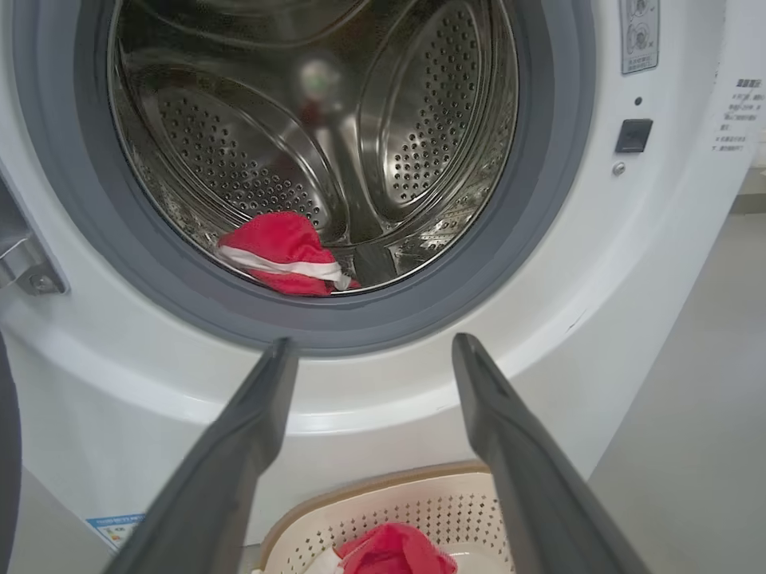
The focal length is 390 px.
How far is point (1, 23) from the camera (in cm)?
17.8
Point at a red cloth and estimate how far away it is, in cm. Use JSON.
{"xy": [284, 252], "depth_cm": 36.0}
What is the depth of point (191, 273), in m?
0.302
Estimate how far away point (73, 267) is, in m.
0.256
